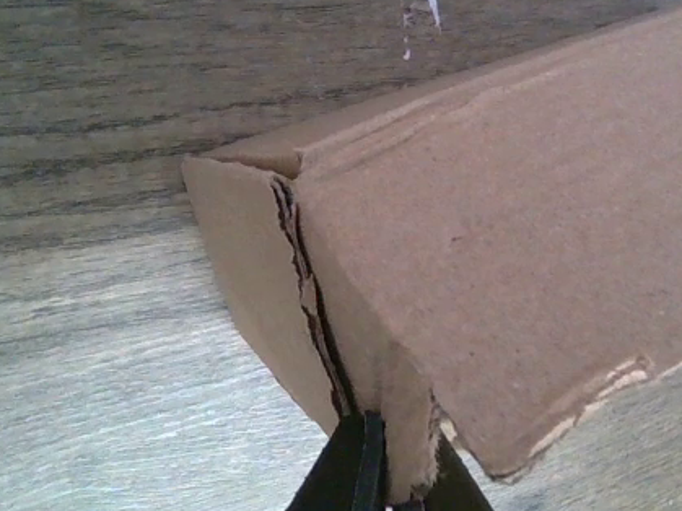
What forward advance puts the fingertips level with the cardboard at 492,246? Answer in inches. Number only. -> 0.6
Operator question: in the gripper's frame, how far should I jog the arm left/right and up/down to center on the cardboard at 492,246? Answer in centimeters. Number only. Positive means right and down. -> 1.6, -2.6
